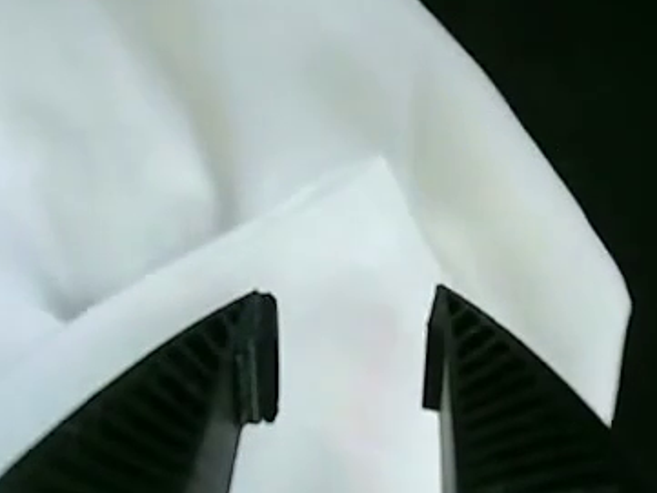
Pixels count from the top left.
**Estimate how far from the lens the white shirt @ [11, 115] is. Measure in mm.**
168 mm.

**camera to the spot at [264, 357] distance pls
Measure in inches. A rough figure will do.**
5 in.

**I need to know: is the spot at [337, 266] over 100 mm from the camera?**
Yep.

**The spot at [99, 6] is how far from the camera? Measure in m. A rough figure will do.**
0.17 m.

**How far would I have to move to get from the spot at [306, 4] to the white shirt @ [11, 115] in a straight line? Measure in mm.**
65 mm.

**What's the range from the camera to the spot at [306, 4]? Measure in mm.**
171 mm.

